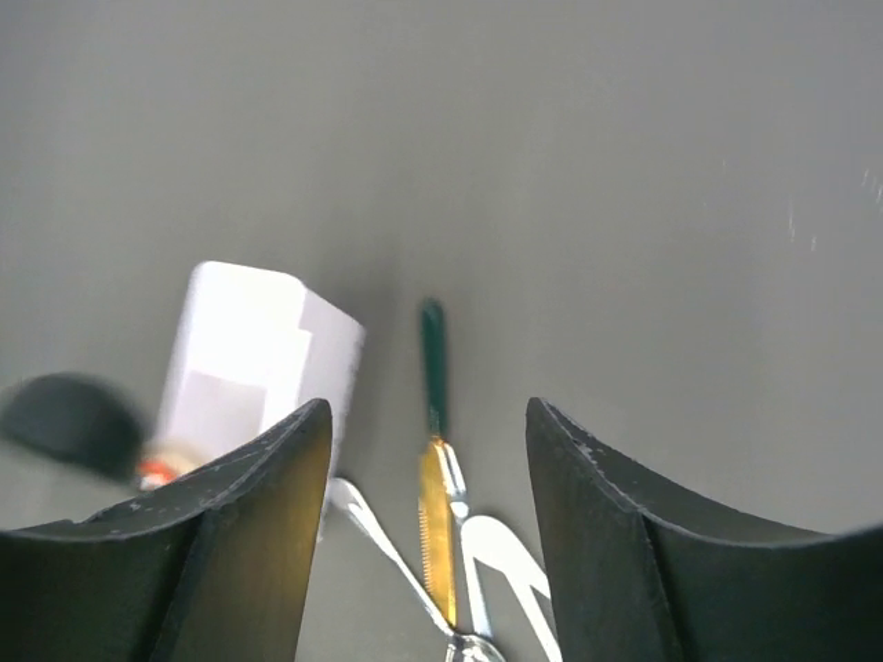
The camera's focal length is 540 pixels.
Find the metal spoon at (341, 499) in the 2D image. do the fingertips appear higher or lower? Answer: Higher.
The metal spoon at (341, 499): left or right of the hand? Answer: Left.
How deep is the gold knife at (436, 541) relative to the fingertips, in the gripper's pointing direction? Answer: Around 3.2 centimetres.
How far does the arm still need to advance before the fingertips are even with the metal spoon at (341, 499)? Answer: Around 5.7 centimetres.
